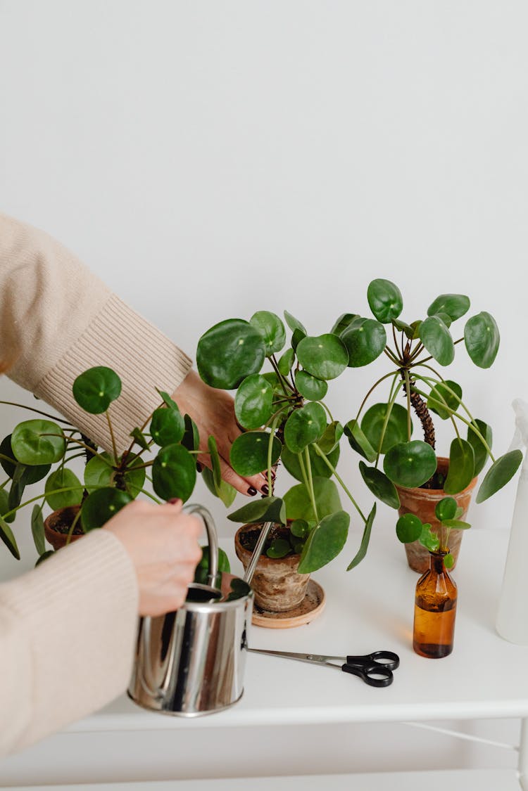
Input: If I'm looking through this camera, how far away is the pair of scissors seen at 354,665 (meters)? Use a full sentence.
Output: The pair of scissors seen at 354,665 sits 1.19 m from the camera.
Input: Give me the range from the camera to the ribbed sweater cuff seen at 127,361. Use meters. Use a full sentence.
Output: The distance from the camera to the ribbed sweater cuff seen at 127,361 is 1.30 m.
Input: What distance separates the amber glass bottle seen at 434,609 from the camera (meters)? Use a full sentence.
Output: The estimated depth of the amber glass bottle seen at 434,609 from the camera is 1.21 m.
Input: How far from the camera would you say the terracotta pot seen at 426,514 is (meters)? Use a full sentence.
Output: In camera coordinates, the terracotta pot seen at 426,514 has a depth of 1.36 m.
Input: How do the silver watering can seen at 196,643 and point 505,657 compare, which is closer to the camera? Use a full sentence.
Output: In the depth comparison of the silver watering can seen at 196,643 and point 505,657, the closer one is the silver watering can seen at 196,643.
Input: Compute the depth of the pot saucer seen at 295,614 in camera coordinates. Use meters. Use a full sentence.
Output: From the viewpoint of this photo, the pot saucer seen at 295,614 is 1.28 m away.
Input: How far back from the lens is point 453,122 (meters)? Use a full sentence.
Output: The camera's distance to point 453,122 comes out to 1.49 m.
